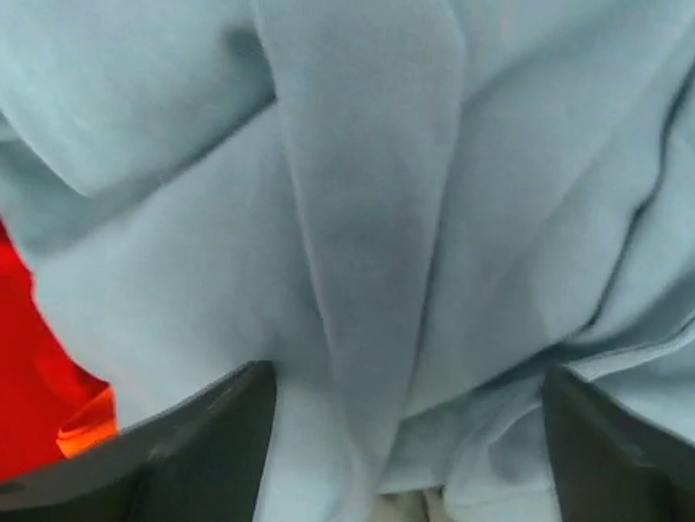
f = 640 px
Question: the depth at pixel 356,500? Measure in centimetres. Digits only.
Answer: 15.5

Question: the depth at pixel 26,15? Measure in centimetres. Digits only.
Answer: 12.9

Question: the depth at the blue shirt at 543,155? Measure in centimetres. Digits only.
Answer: 12.6

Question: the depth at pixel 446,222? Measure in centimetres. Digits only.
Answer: 13.3

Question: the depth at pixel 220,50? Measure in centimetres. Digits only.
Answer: 12.6

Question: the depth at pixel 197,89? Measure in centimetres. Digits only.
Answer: 13.1

